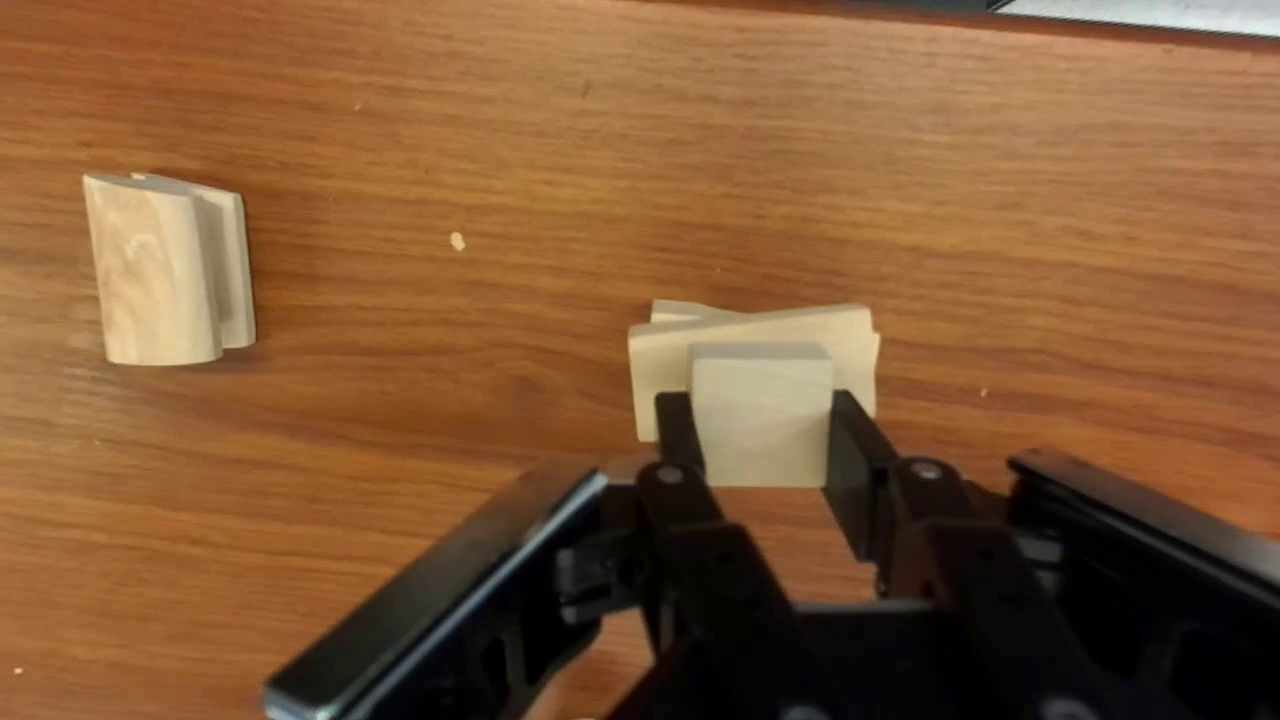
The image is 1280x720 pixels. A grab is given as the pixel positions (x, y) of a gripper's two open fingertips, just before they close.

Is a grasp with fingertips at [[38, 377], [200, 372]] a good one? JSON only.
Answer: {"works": false, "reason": "finger_hits_object"}

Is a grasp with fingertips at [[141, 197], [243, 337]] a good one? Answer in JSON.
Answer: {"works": false, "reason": "too_narrow"}

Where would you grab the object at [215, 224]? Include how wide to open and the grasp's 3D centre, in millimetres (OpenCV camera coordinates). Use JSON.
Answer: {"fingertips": [[86, 294], [304, 284]], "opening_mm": 70, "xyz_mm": [-138, -22, 227]}

